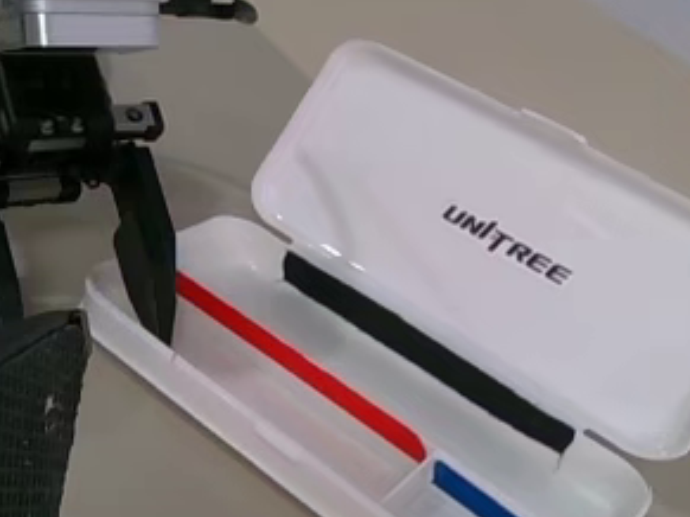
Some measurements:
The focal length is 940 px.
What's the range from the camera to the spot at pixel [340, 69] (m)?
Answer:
0.388 m
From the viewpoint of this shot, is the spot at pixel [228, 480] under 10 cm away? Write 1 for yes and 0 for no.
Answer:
0
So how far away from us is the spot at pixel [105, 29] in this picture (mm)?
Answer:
274 mm
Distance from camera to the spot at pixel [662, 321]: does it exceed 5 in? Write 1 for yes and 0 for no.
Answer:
1
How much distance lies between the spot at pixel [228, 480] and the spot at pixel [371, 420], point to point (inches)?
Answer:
2.2 in
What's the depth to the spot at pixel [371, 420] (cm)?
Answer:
32.4 cm
